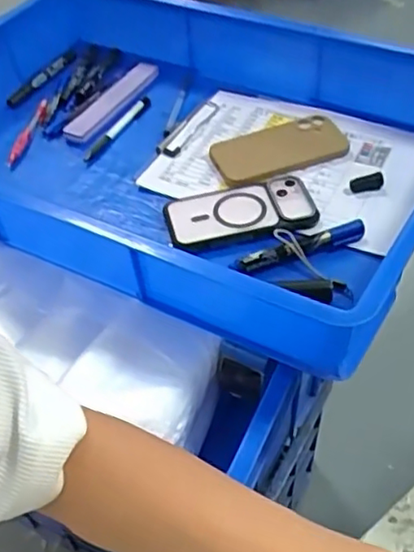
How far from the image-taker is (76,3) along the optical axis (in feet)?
2.968

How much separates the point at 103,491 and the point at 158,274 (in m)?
0.221

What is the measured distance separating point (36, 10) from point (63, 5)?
0.038 meters

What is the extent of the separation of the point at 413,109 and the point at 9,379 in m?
0.583

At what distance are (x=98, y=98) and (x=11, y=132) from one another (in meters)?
0.116

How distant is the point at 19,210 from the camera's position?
58.6 cm

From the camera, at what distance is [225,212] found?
663 millimetres

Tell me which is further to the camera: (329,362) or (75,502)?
(329,362)

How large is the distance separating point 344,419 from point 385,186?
1461 mm

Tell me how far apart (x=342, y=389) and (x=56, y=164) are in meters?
1.547

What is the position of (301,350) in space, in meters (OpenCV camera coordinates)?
(0.077, 0.062, 0.509)

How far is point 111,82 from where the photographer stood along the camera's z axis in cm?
85.3

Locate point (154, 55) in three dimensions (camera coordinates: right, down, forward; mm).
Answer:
(-71, -295, 885)

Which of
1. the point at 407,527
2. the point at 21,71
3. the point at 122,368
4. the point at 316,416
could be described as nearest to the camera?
the point at 407,527

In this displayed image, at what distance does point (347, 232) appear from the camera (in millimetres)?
631

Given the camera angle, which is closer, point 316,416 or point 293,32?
point 293,32

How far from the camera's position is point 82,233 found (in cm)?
55.1

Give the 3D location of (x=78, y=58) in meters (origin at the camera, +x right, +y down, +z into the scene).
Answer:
(-0.176, -0.294, 0.897)

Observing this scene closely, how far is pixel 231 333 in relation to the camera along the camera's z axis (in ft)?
1.802

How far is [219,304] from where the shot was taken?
524mm

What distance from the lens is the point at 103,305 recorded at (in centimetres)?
58.9

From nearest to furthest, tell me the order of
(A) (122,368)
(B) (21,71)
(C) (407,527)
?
(C) (407,527) < (A) (122,368) < (B) (21,71)

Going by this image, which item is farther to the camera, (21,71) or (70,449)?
(21,71)
